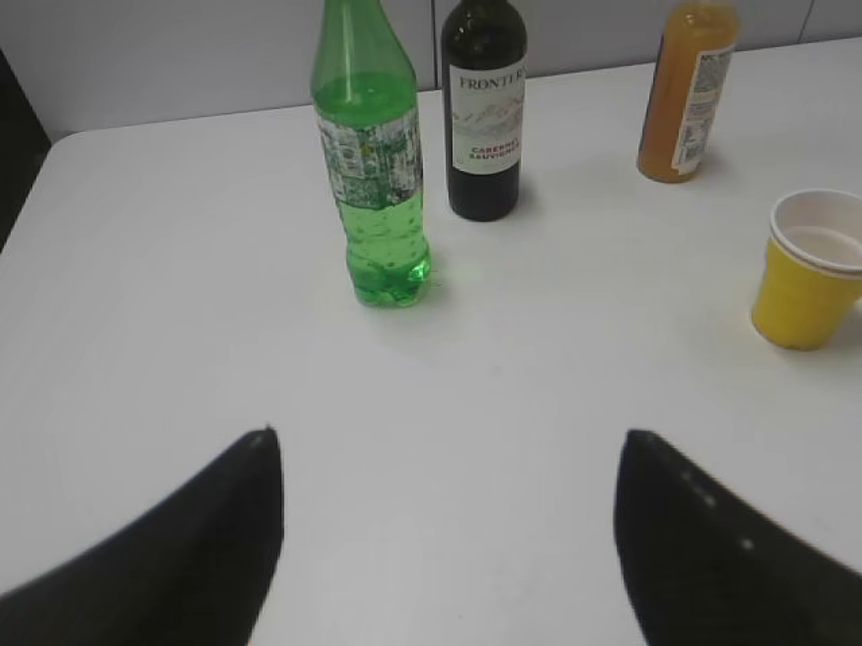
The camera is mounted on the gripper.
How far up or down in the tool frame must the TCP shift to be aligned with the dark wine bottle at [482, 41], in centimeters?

8.2 up

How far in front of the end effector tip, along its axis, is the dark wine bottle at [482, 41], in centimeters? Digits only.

37.1

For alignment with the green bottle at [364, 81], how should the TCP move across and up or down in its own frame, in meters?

0.043 left and 0.060 up

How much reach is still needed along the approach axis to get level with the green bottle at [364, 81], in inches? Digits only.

11.2

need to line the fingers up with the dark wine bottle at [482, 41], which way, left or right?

right

